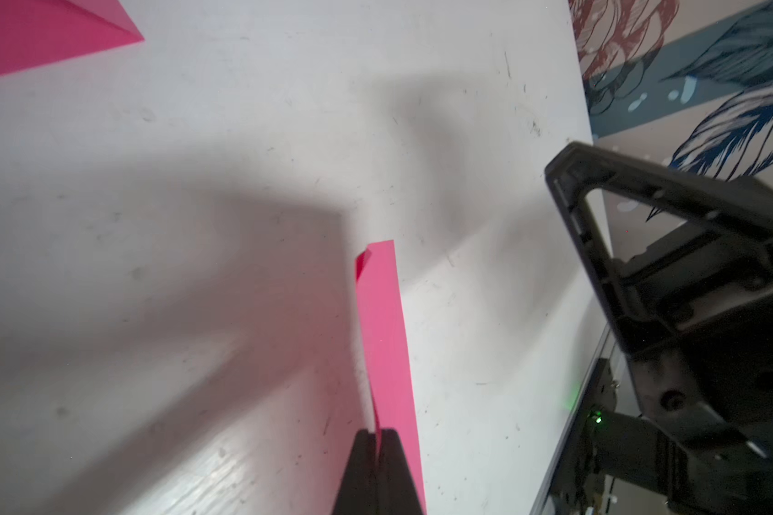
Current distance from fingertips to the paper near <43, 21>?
152 mm
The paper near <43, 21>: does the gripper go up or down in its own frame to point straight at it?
up
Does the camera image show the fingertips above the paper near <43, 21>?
no
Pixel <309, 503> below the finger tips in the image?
yes
